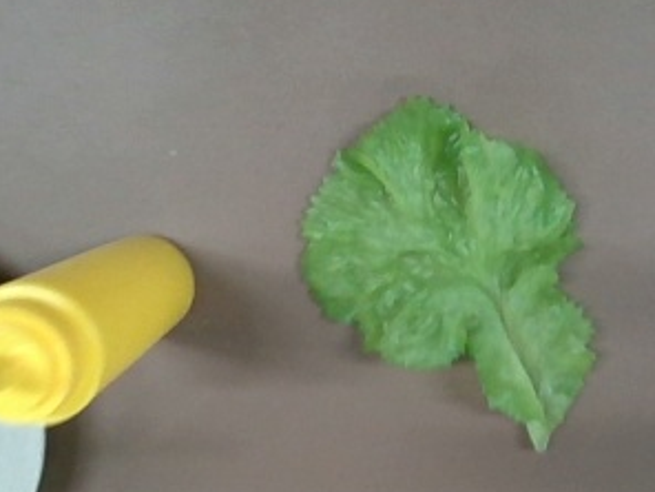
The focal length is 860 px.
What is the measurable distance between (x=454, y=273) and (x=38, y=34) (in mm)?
218

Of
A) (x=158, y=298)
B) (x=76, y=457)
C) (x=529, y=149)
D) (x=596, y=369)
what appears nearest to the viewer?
(x=158, y=298)

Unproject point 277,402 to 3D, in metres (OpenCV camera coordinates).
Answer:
(-0.024, 0.077, 0.418)

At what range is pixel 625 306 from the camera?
397 mm

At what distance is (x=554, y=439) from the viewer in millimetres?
408

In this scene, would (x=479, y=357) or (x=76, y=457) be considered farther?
(x=76, y=457)

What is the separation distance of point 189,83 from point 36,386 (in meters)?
0.182

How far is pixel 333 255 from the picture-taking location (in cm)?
39.8

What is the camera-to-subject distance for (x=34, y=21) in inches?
15.99

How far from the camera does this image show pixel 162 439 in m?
0.426

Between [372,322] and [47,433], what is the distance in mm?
176

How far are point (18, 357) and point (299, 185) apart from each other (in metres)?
0.172

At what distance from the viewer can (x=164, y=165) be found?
0.409 metres

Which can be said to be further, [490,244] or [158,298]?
[490,244]

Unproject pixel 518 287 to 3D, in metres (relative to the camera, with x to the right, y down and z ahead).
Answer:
(0.087, 0.019, 0.387)

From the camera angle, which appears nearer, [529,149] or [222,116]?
[529,149]

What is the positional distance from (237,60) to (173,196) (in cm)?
6.9

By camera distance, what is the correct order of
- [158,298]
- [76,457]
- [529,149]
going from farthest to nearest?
[76,457] → [529,149] → [158,298]

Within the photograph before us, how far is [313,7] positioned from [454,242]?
122 mm

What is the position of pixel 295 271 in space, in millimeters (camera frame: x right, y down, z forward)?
(-15, 13, 409)

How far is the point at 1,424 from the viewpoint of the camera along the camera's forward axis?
1.387 feet

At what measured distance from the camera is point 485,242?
15.12 inches

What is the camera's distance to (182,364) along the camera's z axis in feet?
1.378
